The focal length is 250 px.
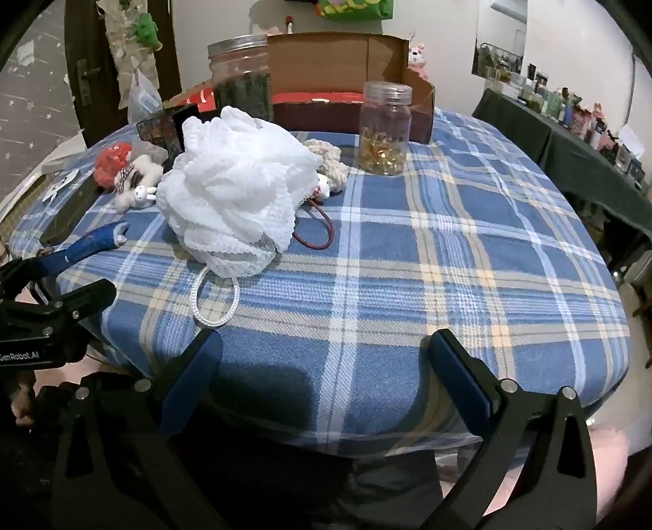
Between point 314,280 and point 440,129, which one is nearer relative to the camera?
point 314,280

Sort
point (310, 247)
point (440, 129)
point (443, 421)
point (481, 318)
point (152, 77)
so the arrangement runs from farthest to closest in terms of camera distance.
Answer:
point (152, 77), point (440, 129), point (310, 247), point (481, 318), point (443, 421)

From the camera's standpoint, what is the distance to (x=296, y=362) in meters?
0.103

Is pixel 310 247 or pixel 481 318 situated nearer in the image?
pixel 481 318

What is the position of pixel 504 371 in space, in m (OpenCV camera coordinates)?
(0.089, 0.055, 0.092)

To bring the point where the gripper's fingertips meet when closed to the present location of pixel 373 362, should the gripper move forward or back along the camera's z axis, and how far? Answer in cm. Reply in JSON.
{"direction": "back", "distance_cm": 2.7}

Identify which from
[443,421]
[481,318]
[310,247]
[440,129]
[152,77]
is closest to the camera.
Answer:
[443,421]

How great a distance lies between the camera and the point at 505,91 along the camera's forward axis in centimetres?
79.5

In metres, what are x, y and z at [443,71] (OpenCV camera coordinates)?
(0.614, -0.969, 0.909)

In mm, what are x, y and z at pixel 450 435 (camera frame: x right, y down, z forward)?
(60, 83, 86)

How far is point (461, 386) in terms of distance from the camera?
7.3cm

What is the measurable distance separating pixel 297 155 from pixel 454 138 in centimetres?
27.7

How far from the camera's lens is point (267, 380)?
0.098 m

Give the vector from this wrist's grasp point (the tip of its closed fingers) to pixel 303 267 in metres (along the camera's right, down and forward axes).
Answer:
(-0.012, -0.032, 0.009)

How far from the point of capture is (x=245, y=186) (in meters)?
0.104

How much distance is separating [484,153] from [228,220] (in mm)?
315

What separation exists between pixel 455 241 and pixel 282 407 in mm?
141

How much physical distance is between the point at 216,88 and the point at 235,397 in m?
0.241

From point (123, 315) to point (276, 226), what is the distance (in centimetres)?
11.0

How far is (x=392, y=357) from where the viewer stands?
0.340 ft

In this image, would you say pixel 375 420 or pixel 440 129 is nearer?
pixel 375 420

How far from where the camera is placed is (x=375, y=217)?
0.544 ft

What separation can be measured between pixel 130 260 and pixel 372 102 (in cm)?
21.9

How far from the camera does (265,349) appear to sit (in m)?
0.107

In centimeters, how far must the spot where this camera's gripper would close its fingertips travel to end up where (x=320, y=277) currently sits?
2.8

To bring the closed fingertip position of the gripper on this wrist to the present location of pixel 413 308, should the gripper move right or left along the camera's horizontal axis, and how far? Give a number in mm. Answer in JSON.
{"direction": "right", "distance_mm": 44}

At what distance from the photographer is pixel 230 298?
0.408ft
